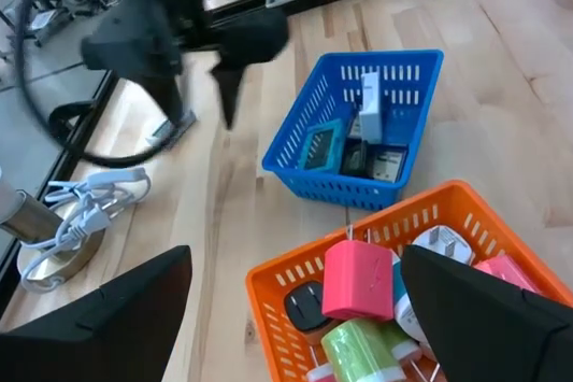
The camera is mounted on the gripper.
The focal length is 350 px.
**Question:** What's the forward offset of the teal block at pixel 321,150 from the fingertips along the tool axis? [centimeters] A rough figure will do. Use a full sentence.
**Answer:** The axial distance from the jaws to the teal block at pixel 321,150 is 20 cm.

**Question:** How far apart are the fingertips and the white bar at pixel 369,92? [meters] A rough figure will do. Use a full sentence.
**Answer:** The distance separating the white bar at pixel 369,92 from the fingertips is 0.24 m.

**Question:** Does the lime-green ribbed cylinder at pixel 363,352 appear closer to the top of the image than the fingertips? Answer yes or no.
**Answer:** No.

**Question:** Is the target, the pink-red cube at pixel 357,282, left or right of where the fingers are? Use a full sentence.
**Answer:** The pink-red cube at pixel 357,282 lies to the gripper's right.

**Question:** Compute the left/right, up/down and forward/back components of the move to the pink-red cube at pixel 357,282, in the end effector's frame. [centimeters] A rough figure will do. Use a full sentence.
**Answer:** The fingertips will meet the pink-red cube at pixel 357,282 after a gripper-frame move of 4 cm right, 5 cm down and 6 cm forward.

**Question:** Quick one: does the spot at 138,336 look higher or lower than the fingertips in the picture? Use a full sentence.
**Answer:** In the picture, the spot at 138,336 appears lower than the fingertips.

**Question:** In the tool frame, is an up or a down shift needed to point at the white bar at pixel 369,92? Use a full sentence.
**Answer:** To aim directly at the white bar at pixel 369,92, the end effector must shift, in its own frame, up.

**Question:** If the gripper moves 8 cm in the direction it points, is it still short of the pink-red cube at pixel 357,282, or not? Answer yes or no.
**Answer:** No

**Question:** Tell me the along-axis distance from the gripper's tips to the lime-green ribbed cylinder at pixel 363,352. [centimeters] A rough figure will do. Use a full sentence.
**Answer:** For the fingertips to be even with the lime-green ribbed cylinder at pixel 363,352, the arm must advance 4 cm.

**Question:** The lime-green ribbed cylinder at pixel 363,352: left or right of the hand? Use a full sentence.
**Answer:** The lateral correction needed for the lime-green ribbed cylinder at pixel 363,352 is to the right.

